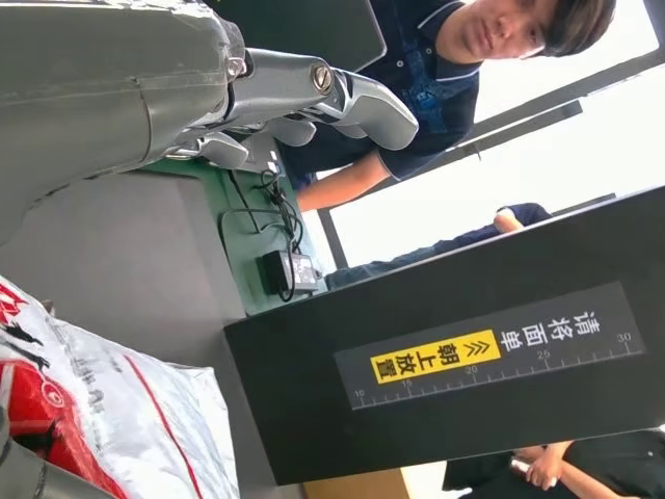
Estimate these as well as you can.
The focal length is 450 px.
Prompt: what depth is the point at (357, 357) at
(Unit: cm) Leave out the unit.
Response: 36.5

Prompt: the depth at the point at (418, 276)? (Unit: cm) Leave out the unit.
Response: 34.6

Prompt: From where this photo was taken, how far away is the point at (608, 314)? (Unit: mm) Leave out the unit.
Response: 312

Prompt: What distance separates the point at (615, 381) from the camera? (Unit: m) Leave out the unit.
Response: 0.314

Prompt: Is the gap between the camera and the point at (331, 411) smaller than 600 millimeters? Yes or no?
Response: Yes.

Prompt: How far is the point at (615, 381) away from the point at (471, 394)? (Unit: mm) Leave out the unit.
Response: 94

